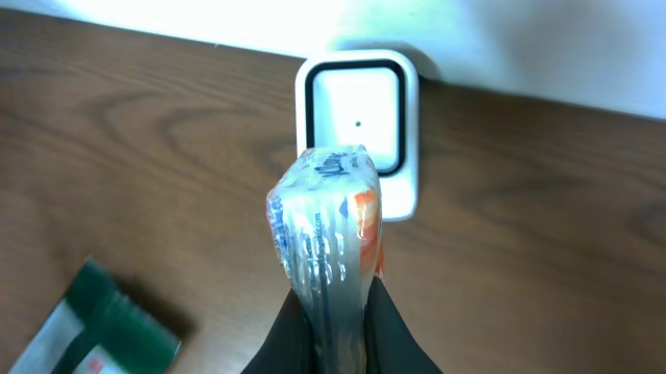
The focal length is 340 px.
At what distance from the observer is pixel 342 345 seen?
0.063 meters

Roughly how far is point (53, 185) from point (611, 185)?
539mm

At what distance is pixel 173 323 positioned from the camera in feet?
1.010

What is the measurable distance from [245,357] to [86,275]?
0.582ft

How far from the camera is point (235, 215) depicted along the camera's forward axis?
12.67 inches

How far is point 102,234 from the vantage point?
0.336 m

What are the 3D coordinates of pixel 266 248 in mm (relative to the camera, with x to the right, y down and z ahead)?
(-58, 58, 311)

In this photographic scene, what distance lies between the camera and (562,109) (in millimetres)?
303

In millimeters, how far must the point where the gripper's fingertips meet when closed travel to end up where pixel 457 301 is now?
224

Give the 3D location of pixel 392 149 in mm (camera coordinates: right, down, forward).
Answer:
(46, -27, 245)

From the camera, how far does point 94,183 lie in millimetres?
349

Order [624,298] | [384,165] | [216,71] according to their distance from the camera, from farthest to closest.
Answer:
[216,71]
[624,298]
[384,165]

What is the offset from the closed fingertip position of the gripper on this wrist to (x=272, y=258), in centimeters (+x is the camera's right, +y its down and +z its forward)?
(-5.3, 3.2, 21.4)

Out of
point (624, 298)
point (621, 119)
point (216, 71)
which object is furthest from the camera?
point (216, 71)

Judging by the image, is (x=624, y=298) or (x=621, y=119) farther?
(x=621, y=119)

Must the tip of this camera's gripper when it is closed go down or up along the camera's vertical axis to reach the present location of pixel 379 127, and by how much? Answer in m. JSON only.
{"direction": "up", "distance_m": 0.078}

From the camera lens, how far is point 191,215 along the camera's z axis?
32.8 centimetres

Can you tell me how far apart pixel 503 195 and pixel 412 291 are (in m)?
0.115

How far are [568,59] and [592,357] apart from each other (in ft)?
0.787

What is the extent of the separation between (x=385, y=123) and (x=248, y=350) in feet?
0.745

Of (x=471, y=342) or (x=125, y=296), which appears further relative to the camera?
(x=125, y=296)

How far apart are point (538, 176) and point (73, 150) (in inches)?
18.34

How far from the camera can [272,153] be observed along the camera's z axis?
12.99 inches

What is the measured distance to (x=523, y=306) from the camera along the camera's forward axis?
0.274 meters

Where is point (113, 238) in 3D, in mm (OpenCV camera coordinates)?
(-215, 53, 333)

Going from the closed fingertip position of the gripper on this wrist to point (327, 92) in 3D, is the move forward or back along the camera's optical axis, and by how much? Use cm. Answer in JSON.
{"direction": "forward", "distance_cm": 15.8}

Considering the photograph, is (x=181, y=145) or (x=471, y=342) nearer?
(x=471, y=342)
